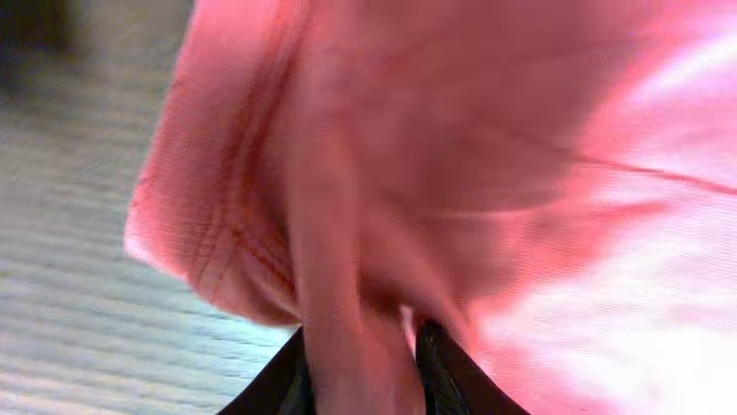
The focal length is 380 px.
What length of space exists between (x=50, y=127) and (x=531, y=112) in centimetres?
11.6

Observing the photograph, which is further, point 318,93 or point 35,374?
point 35,374

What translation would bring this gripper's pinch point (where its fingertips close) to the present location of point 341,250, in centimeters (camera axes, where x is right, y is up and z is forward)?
(-0.7, 2.3, 0.0)

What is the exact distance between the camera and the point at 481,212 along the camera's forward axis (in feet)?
0.31

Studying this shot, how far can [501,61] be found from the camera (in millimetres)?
84

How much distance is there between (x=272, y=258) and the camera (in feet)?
0.32

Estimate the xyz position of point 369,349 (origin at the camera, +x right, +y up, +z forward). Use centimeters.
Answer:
(-0.1, -3.6, 9.4)

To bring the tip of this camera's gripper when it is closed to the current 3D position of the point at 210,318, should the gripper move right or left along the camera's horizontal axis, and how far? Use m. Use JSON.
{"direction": "left", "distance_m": 0.045}

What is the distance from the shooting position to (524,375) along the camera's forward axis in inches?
4.36

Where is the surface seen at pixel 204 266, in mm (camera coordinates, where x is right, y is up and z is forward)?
(-45, -16, 100)

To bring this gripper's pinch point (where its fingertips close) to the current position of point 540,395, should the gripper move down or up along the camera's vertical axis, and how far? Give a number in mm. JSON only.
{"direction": "down", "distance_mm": 23}

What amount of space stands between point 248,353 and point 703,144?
0.431 feet

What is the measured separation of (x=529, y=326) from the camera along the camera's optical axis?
0.10 meters

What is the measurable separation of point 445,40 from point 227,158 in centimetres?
5.8

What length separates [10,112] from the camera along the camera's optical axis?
0.09 meters

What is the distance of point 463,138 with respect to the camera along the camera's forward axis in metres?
0.09

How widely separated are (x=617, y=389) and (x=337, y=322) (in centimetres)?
8.8

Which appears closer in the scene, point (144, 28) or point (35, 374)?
point (144, 28)

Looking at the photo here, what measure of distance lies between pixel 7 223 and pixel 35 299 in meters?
0.02

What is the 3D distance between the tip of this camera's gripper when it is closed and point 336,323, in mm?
9

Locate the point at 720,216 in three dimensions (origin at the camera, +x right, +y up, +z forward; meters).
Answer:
(0.089, -0.002, 0.095)

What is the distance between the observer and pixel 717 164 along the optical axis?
0.09 m

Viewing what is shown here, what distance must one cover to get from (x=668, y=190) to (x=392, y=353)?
81 millimetres

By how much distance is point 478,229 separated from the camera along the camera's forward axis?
97mm
